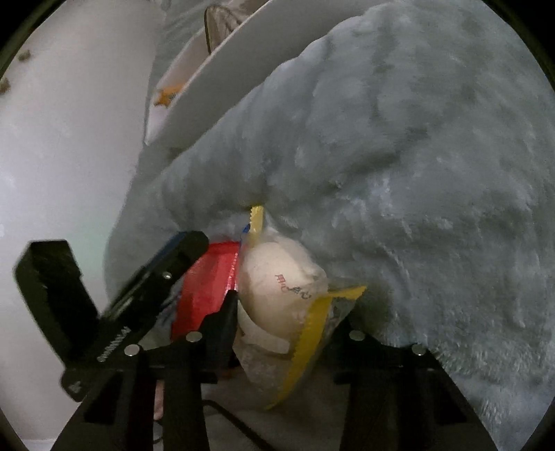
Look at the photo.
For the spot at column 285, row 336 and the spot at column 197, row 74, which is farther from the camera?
the spot at column 197, row 74
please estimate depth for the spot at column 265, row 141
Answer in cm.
approximately 9.7cm
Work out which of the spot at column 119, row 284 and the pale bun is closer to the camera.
the pale bun
